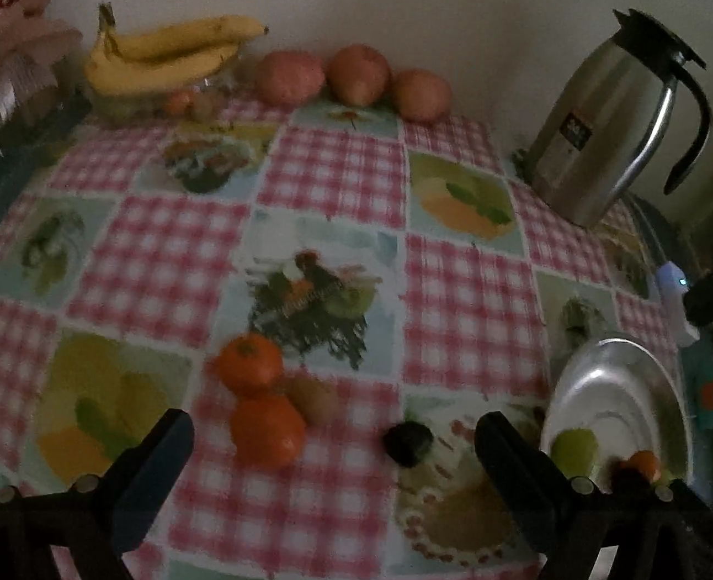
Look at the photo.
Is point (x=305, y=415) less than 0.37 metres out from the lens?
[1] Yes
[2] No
1

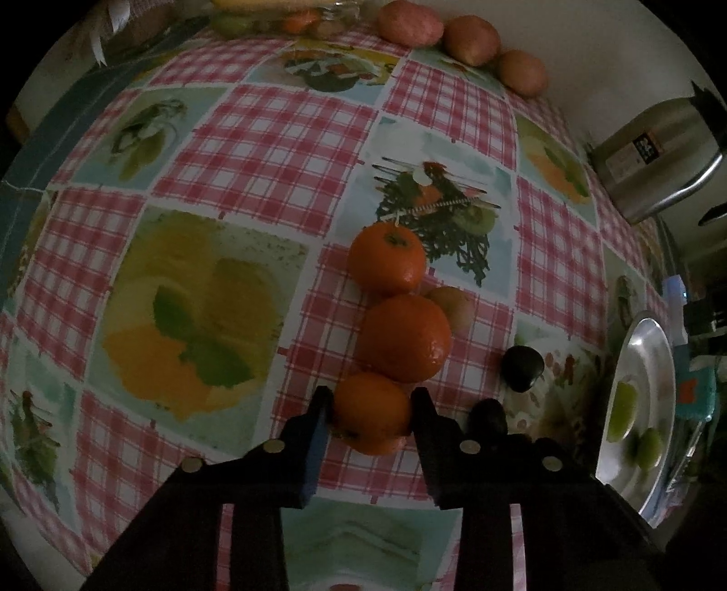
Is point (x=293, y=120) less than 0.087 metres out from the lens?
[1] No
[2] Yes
1

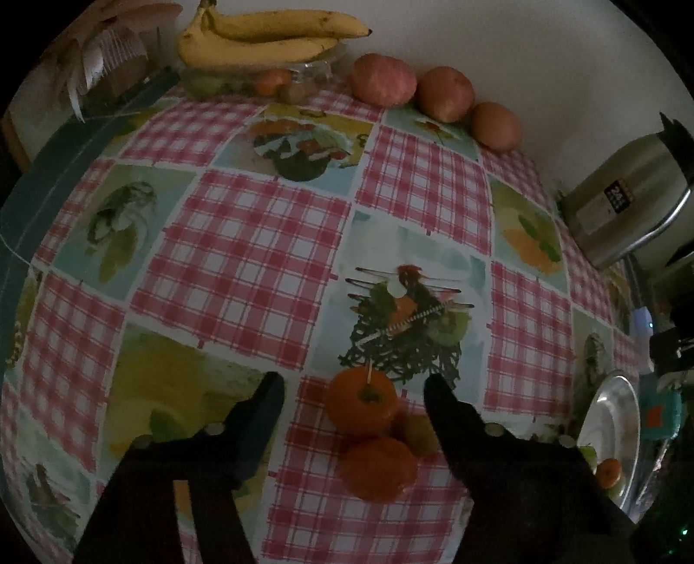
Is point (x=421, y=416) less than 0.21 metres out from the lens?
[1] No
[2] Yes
2

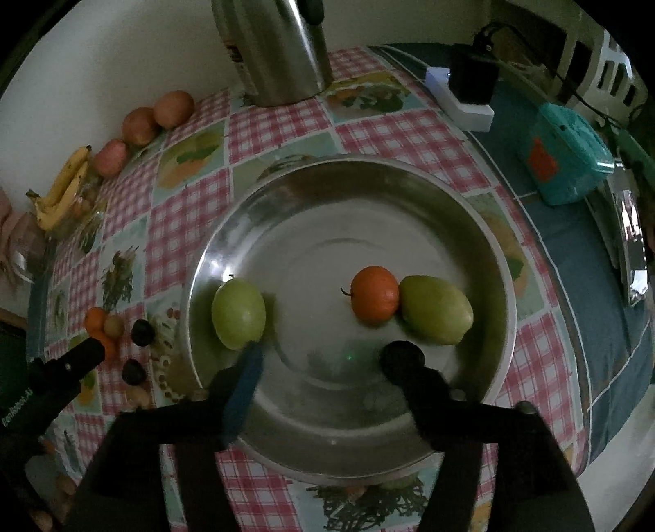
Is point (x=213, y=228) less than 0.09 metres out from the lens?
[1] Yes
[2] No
2

